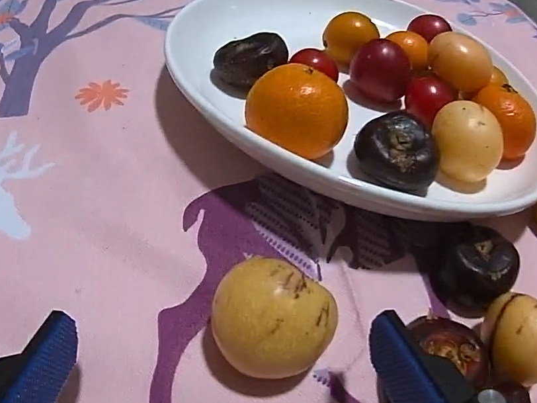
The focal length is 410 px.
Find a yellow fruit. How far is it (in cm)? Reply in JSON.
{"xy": [274, 320], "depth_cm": 11.4}
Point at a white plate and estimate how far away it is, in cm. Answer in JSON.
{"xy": [295, 9], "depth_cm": 30.1}
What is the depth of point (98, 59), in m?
0.264
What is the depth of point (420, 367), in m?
0.082
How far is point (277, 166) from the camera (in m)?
0.164
